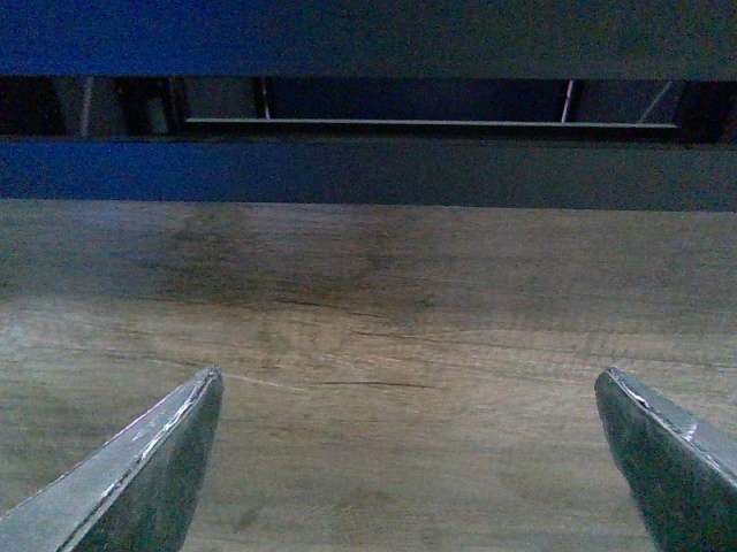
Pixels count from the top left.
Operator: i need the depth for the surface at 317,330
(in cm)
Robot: It's about 25.4 cm away.
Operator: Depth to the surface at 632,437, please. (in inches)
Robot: Estimated at 3.5 in.
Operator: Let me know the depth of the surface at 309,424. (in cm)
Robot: 28.7 cm, roughly.
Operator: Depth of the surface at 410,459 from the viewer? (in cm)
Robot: Roughly 30.0 cm from the viewpoint.
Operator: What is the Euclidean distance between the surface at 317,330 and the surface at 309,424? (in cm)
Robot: Around 7.2 cm, point to point.
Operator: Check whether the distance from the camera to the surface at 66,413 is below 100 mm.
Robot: no
